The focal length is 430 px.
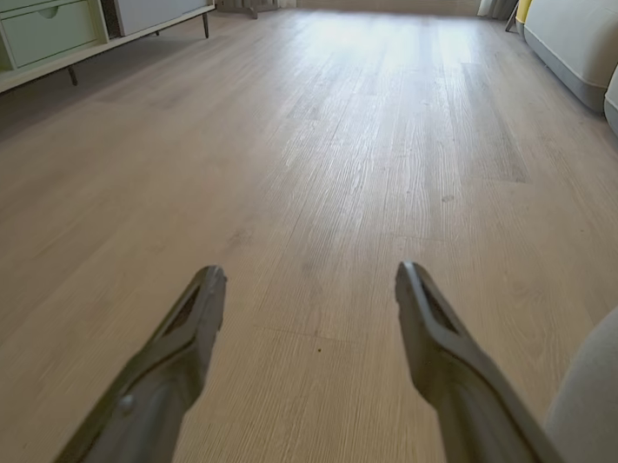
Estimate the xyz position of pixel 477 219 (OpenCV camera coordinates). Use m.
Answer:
(0.372, -0.027, 0.947)

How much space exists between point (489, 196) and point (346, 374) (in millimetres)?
620

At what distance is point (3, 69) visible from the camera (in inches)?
48.23

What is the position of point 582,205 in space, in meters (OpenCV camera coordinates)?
(0.636, -0.061, 0.990)

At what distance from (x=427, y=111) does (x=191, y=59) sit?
47.42 inches

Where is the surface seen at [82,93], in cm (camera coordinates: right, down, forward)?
(-89.6, -54.6, 164.5)

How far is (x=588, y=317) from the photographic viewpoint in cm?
71.6

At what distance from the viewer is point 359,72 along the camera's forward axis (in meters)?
1.871

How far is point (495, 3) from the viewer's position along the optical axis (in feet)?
9.592

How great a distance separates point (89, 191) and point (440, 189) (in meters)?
0.860

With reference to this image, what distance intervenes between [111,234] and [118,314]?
24.1 centimetres

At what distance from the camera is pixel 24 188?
3.460 ft

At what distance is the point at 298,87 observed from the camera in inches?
67.04

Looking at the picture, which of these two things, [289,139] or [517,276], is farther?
[289,139]

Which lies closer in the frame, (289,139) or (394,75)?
(289,139)

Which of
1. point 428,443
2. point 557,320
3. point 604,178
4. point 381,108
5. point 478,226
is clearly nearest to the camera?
point 428,443

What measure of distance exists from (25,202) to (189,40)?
5.620 feet

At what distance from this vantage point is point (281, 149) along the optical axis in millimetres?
1231

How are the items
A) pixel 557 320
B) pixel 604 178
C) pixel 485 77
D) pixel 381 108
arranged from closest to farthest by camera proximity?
pixel 557 320, pixel 604 178, pixel 381 108, pixel 485 77

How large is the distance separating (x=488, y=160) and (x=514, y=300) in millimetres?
552

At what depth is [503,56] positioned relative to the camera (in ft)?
6.831

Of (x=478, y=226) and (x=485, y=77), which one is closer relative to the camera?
(x=478, y=226)

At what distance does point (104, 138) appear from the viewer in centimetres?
130.0
